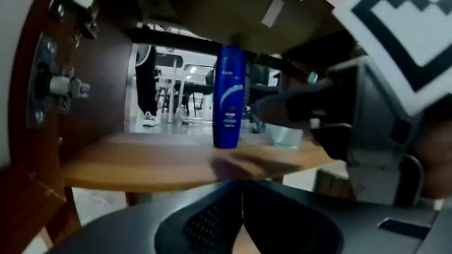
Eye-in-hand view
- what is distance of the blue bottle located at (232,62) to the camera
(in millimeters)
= 265
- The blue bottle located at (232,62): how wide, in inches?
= 2.0
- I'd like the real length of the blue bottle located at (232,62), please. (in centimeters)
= 18.5
